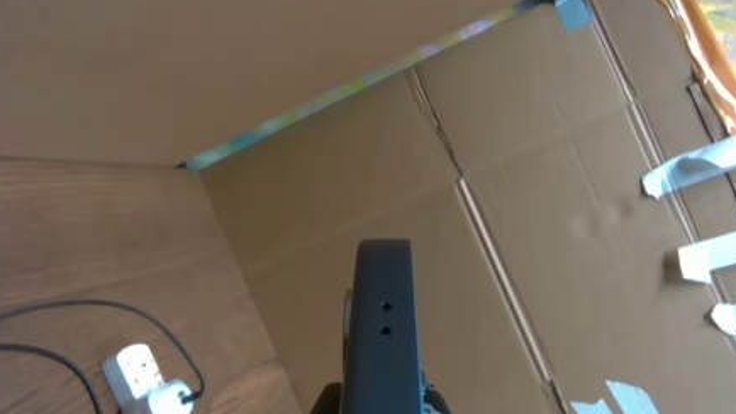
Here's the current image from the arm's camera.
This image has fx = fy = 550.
Q1. What's the camera's distance to point (473, 309)? In cm, please.
A1. 94.1 cm.

Q2. Which one's nearer, point (512, 382) or point (80, 139)?
A2. Point (80, 139).

Q3. Give me the depth of point (719, 380). In cm, please.
A3. 87.2 cm.

Q4. What's the distance to point (631, 260) from the camera position? In cm, please.
A4. 89.0 cm.

Q5. Report the depth value at point (689, 384). In cm, please.
A5. 88.0 cm.

